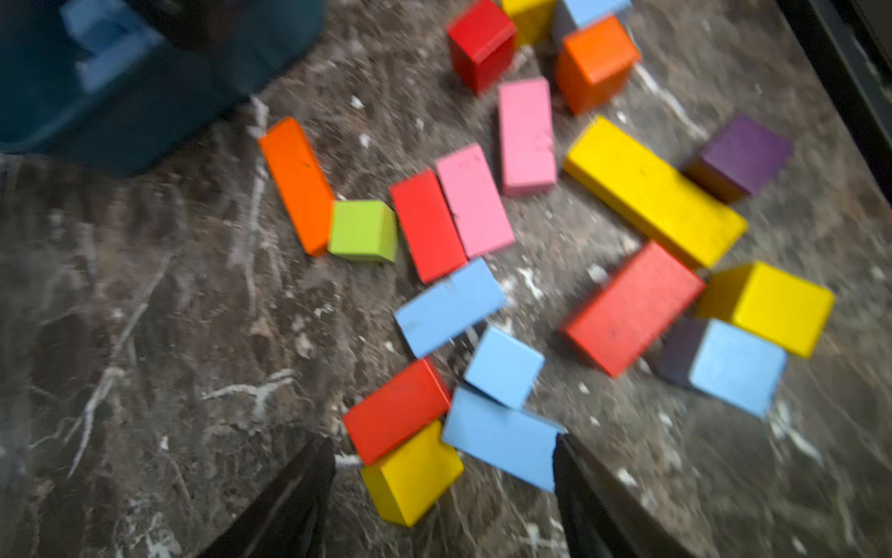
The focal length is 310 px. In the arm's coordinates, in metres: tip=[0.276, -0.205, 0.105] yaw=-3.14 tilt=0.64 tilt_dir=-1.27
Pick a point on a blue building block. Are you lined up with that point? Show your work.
Blue building block: at (466, 297)
Spot straight below the gripper: (470, 389)
Offset right in the image ≈ -0.002 m
Offset up in the image ≈ 0.048 m
Image right, in the arm's axes = (cos(yaw), sin(yaw)) = (cos(-3.14), sin(-3.14)) = (-1.000, -0.002)
Image up, in the arm's axes = (-sin(yaw), cos(yaw)) = (0.002, -1.000)
Move = offset right × image right + offset up × image up = -0.002 × (-1.000, -0.002) + 0.048 × (0.002, -1.000) = (0.002, -0.048) m
Goal = tip + move = (0.276, -0.205) + (0.002, -0.048) = (0.278, -0.253) m
Length of the move = √(0.002² + (-0.048)²) = 0.048 m
Lined up (within 0.02 m)? 0.048 ≥ 0.02, so no
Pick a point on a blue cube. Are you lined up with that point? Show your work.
Blue cube: at (717, 359)
Spot straight below the gripper: (470, 389)
Offset right in the image ≈ 0.111 m
Offset up in the image ≈ 0.019 m
Image right, in the arm's axes = (cos(yaw), sin(yaw)) = (cos(-3.14), sin(-3.14)) = (-1.000, -0.002)
Image up, in the arm's axes = (-sin(yaw), cos(yaw)) = (0.002, -1.000)
Move = offset right × image right + offset up × image up = 0.111 × (-1.000, -0.002) + 0.019 × (0.002, -1.000) = (-0.111, -0.019) m
Goal = tip + move = (0.276, -0.205) + (-0.111, -0.019) = (0.165, -0.224) m
Length of the move = √((-0.111)² + (-0.019)²) = 0.113 m
Lined up (within 0.02 m)? 0.113 ≥ 0.02, so no
